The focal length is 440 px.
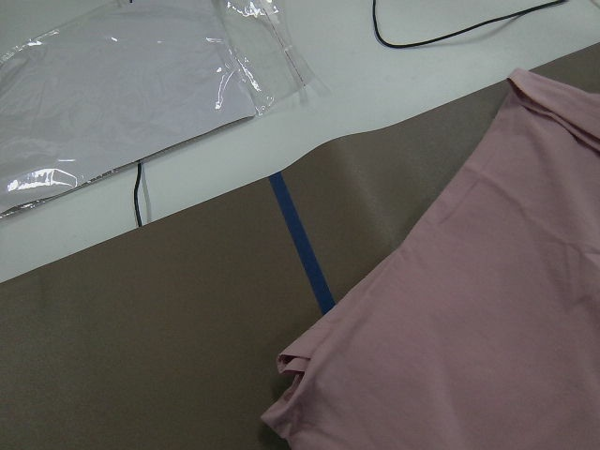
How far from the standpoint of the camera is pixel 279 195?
322 mm

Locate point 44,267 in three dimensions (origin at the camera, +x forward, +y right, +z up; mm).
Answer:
(332, -195, -31)

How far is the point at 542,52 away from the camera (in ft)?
1.559

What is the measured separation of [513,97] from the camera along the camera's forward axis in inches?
12.81

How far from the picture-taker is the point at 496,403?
0.238 meters

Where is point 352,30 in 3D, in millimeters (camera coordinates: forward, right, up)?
(542, 65, 245)

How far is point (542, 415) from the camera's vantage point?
0.231 m

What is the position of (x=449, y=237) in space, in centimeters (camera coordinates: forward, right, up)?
(28.5, 9.7, -0.7)

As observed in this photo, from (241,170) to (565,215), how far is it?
0.309m

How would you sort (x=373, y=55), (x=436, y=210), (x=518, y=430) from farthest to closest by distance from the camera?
(x=373, y=55) → (x=436, y=210) → (x=518, y=430)

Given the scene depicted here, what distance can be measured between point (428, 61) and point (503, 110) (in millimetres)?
203

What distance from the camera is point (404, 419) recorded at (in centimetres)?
24.2

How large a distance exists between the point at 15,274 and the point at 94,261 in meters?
0.202

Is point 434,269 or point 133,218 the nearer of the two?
point 434,269

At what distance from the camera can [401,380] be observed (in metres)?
0.252

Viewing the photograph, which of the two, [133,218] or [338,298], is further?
[133,218]

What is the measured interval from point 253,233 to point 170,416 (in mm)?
129

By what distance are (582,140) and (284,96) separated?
315mm

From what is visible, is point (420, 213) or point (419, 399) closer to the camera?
point (419, 399)

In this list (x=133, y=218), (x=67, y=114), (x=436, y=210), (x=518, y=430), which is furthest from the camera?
(x=67, y=114)

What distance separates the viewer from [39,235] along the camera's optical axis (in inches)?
18.87

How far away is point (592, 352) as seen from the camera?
241 mm

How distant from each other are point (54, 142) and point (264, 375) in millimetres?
433
